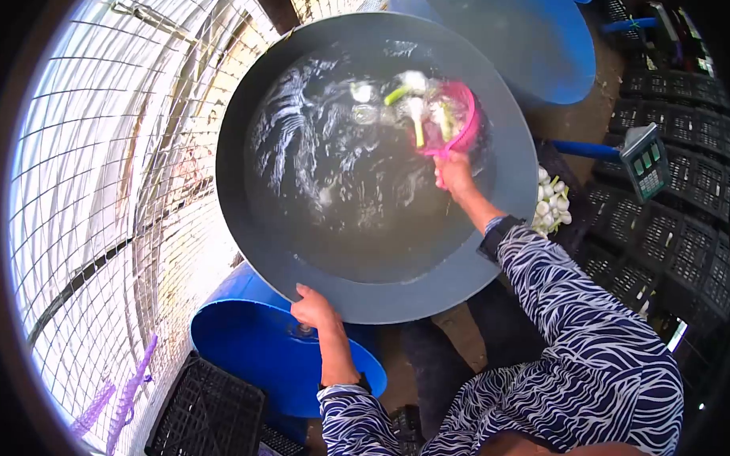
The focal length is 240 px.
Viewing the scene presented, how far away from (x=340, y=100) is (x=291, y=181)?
19.7cm

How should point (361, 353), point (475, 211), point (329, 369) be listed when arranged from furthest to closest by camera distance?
1. point (361, 353)
2. point (475, 211)
3. point (329, 369)

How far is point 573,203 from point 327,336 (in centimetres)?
94.8

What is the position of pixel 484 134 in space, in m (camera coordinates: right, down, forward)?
(0.275, -0.217, 0.485)

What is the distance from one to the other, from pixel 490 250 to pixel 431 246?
0.226 metres

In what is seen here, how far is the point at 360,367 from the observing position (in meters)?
0.544

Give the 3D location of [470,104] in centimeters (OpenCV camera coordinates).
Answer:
(21.7, -25.7, 42.4)

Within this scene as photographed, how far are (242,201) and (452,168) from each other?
1.440ft

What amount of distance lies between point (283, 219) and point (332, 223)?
11.3 centimetres

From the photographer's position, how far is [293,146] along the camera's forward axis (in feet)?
1.551

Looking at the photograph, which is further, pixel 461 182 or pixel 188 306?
pixel 188 306

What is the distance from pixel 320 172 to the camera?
1.650 ft

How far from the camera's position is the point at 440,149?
484 millimetres

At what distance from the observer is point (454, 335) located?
1100mm

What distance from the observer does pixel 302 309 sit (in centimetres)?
42.0

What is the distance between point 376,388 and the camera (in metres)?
0.575

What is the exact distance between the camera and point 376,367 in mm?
548

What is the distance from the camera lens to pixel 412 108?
47.0cm

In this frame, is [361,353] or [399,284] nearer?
[361,353]

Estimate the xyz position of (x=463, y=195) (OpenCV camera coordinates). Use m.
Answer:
(0.174, -0.057, 0.405)

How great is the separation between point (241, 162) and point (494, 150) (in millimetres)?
561

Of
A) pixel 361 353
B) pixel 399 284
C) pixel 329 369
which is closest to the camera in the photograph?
pixel 329 369
